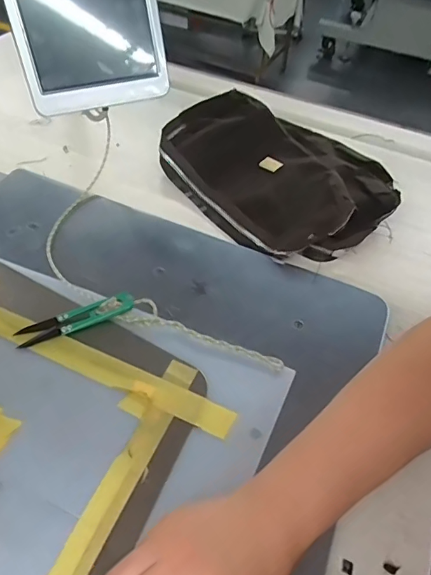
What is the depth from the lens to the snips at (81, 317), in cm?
41.6
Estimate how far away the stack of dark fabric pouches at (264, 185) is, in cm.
56.7
